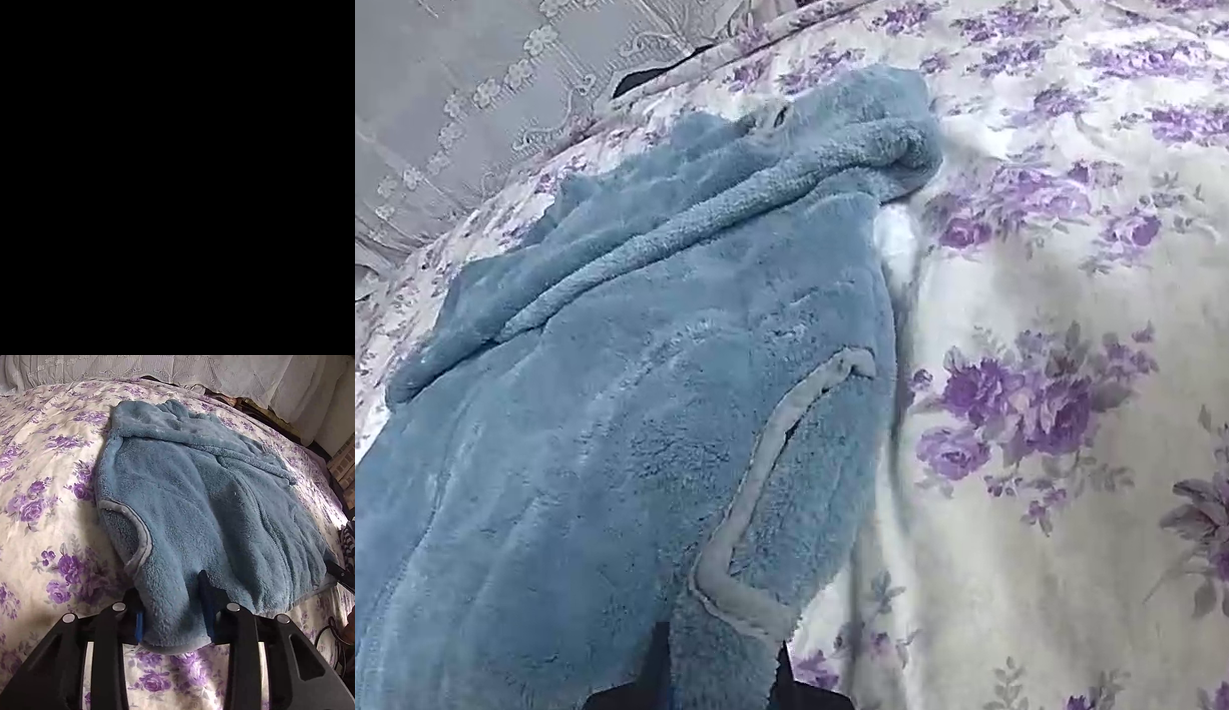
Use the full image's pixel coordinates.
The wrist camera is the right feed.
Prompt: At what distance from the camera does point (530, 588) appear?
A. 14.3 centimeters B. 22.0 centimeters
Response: A

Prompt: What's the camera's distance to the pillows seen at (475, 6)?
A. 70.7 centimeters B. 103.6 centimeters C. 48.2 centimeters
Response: A

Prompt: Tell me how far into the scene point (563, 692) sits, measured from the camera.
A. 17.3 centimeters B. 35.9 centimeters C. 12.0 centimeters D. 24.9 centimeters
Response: C

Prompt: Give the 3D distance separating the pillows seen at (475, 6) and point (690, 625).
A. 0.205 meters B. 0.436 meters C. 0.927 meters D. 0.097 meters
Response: C

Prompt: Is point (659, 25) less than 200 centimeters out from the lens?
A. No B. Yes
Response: B

